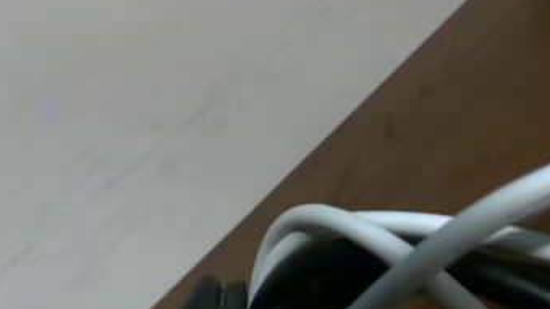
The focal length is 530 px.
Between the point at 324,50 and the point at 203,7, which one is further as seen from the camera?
the point at 324,50

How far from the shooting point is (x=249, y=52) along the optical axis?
0.60m

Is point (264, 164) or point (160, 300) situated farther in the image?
point (264, 164)

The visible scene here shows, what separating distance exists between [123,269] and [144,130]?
143mm

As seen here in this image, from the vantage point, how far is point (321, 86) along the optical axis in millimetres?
679

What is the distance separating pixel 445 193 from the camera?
52.7 centimetres

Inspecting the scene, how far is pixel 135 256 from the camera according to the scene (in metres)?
0.55

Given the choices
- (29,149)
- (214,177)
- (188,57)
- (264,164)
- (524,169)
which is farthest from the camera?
(264,164)

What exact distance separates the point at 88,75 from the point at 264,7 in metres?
0.23

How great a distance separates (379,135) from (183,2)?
11.30 inches

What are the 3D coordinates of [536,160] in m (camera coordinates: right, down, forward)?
(0.249, 0.006, 0.511)

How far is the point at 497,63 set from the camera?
677mm

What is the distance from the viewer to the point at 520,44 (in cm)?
68.9

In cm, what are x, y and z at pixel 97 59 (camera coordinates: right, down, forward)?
(-17.0, -9.1, 49.2)

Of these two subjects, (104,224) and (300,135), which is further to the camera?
(300,135)

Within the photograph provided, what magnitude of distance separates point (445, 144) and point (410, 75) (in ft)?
0.62

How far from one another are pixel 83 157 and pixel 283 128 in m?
0.25

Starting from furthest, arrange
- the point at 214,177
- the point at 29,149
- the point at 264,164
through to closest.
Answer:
the point at 264,164
the point at 214,177
the point at 29,149

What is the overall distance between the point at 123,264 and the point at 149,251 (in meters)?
0.03

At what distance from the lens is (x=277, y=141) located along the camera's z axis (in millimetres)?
645

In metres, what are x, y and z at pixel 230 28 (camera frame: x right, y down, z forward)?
(-0.050, -0.142, 0.582)

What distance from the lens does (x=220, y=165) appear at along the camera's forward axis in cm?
59.7

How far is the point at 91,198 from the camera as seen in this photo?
508 mm
